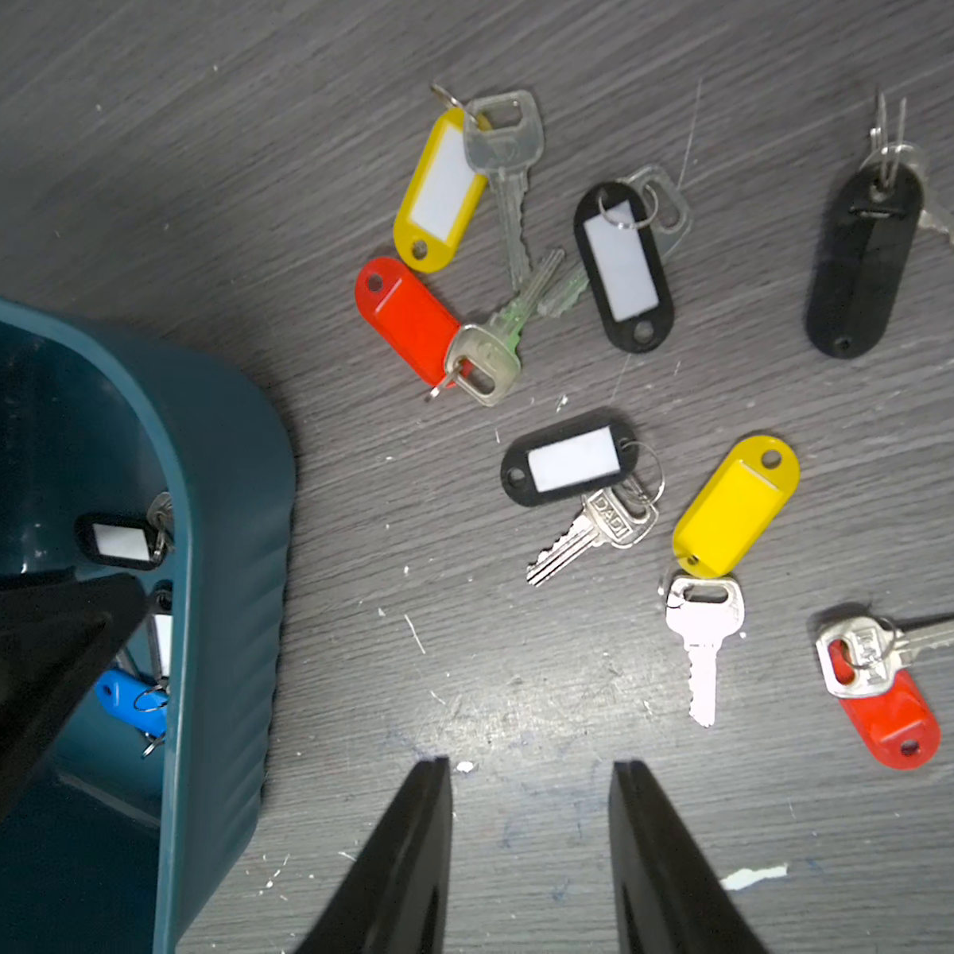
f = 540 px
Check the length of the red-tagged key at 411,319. My estimate is 41 mm.
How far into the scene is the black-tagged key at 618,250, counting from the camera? Somewhere near 165 mm.
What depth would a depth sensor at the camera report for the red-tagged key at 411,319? I'd estimate 186 mm.
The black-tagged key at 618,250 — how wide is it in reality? It's about 23 mm across.
